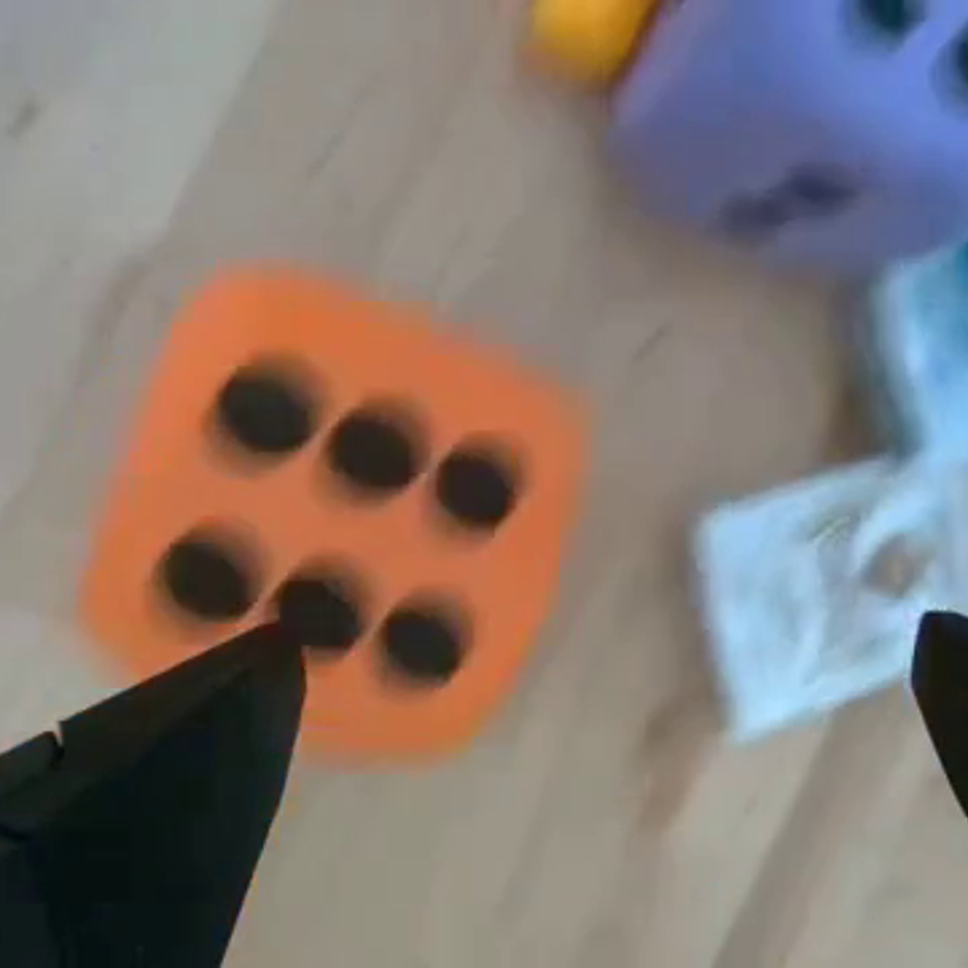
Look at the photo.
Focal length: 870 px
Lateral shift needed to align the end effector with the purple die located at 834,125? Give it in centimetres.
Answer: Looks like 5.1 centimetres to the right.
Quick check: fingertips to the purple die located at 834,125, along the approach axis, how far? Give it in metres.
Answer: Around 0.090 metres forward.
